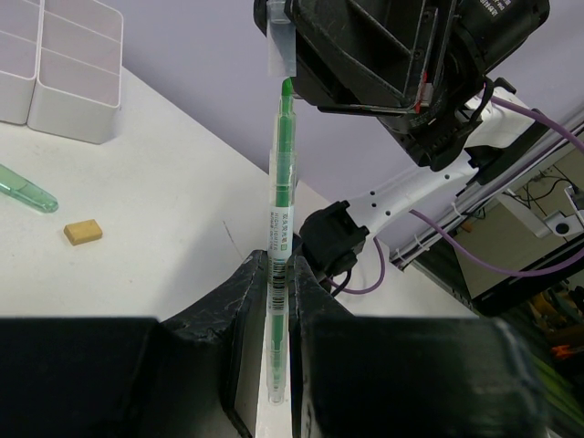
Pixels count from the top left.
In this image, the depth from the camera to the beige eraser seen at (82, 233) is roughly 39.6 cm.
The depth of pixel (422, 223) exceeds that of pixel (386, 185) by 29.7 cm.
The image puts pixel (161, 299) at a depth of 41.5 cm.
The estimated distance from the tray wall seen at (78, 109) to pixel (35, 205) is 14.4 cm.
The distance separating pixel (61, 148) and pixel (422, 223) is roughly 69.0 cm.
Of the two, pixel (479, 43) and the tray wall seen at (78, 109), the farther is the tray wall seen at (78, 109).
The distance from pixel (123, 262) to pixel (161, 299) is 6.2 cm.
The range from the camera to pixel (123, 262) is 41.6 cm.
